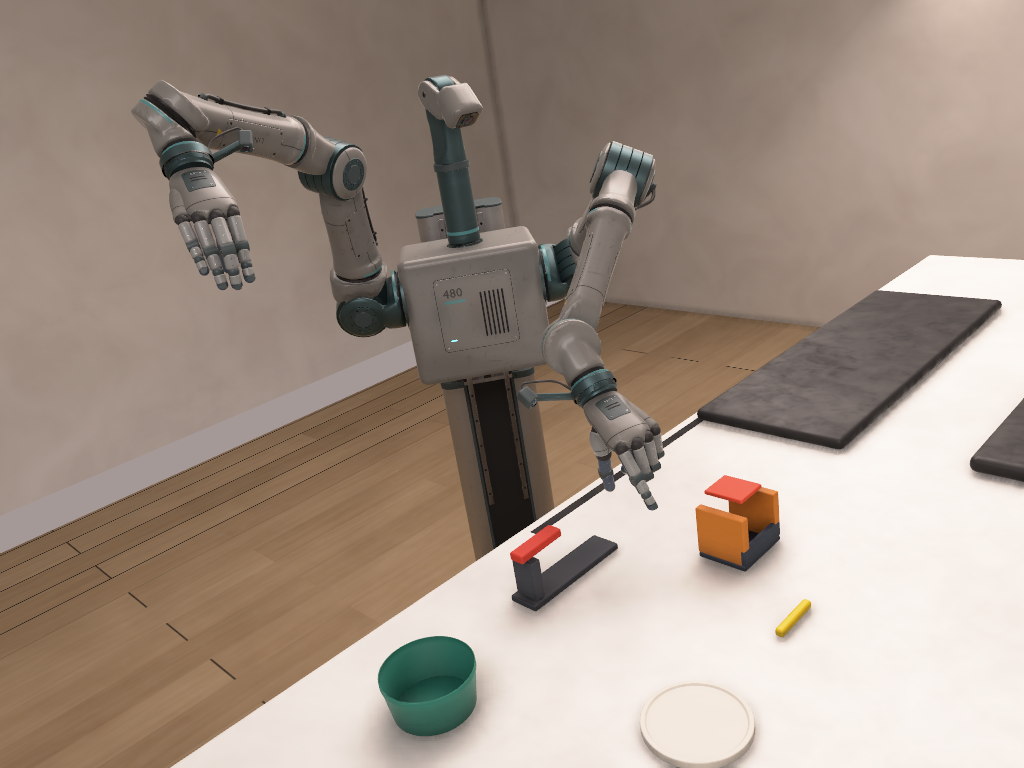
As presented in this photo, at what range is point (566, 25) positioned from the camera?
439.1 cm

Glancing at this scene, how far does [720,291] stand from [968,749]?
12.003ft

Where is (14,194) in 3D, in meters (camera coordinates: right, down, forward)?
(-1.889, -0.720, 3.291)

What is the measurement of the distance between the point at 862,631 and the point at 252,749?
27.05 inches

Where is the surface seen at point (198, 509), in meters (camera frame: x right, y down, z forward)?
(-1.164, 0.466, 3.219)

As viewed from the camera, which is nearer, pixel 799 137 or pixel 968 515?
pixel 968 515

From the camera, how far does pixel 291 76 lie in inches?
158.06

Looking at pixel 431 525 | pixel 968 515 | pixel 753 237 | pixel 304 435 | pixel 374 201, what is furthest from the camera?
pixel 374 201

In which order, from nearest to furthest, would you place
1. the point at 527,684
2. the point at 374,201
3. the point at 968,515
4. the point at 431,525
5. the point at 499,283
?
1. the point at 527,684
2. the point at 968,515
3. the point at 499,283
4. the point at 431,525
5. the point at 374,201

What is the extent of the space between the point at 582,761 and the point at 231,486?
275.8cm

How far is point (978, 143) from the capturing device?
10.718 ft

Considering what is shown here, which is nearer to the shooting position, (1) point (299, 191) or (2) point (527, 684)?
(2) point (527, 684)

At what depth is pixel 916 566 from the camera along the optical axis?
1.065 meters

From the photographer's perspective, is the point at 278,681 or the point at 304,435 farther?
the point at 304,435

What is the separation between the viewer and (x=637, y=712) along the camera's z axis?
0.909 m

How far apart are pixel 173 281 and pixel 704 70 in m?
2.553

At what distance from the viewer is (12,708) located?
90.06 inches

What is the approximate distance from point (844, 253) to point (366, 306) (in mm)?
2837

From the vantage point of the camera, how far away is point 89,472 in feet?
11.978

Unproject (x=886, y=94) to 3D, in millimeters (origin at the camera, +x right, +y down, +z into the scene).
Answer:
(1484, -1147, 3434)

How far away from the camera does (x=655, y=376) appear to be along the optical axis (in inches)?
147.69

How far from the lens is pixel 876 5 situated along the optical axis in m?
3.342

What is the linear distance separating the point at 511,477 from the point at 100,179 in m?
2.504
